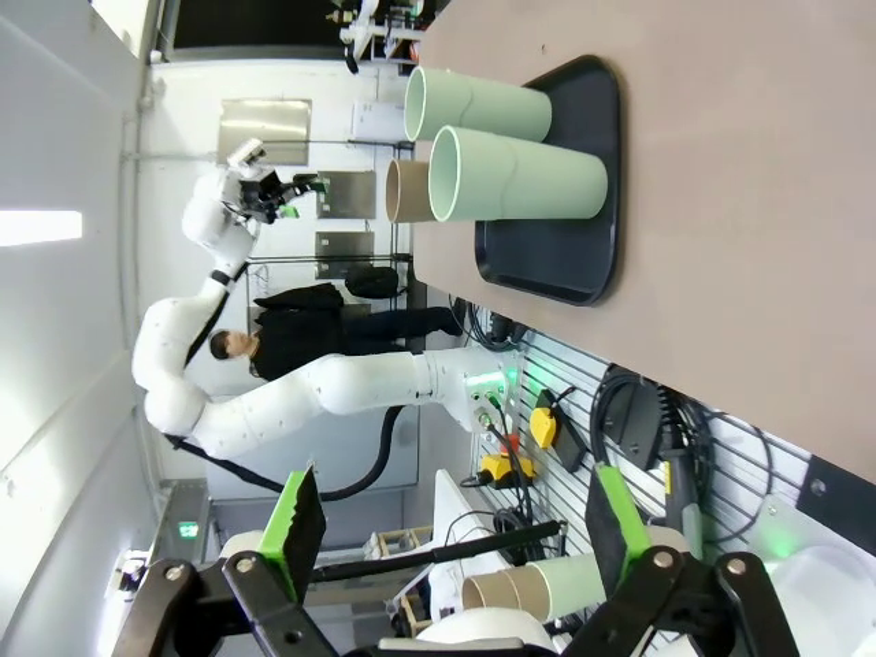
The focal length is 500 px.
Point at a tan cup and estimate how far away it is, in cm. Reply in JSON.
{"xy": [408, 177], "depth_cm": 59.2}
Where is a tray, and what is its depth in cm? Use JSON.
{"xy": [557, 259], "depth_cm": 55.1}
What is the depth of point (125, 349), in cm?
360.8
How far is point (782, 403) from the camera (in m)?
0.278
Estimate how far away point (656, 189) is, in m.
0.388
